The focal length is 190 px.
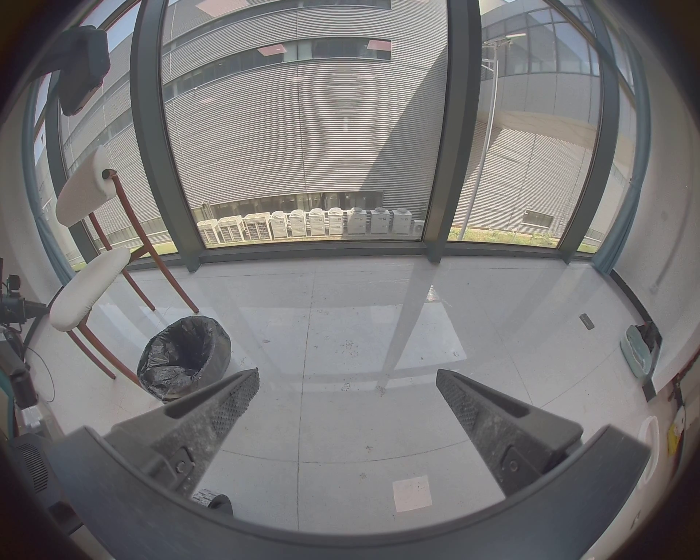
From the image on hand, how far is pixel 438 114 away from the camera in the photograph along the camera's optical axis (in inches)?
23.31

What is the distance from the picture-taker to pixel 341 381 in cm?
57.5

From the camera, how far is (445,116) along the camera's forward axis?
0.579m

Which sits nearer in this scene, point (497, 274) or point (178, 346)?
point (178, 346)

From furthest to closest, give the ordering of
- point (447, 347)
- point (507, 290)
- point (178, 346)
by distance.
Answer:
point (507, 290)
point (447, 347)
point (178, 346)

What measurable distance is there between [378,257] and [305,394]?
2.537 feet

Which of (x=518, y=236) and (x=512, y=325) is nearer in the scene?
(x=512, y=325)

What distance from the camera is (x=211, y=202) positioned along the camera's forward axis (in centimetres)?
86.9

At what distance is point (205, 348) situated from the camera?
0.452 meters

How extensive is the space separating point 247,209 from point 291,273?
0.436 m

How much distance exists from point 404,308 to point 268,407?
0.633 metres

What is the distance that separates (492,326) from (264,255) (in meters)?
1.194

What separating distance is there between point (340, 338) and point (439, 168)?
832 millimetres

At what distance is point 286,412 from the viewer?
49.3 cm

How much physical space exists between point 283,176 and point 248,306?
2.088 feet

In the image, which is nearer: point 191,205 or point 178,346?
point 178,346

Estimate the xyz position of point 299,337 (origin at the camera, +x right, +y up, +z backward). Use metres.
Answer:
(-0.191, -0.219, -0.695)

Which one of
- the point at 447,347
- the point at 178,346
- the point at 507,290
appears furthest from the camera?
the point at 507,290

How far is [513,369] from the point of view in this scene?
1.735 ft

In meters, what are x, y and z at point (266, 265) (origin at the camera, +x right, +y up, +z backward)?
(-0.467, 0.085, -1.020)

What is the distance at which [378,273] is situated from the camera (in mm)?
958

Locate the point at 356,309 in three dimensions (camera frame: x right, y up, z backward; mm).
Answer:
(31, -123, -792)

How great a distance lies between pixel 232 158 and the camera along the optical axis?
0.729 m
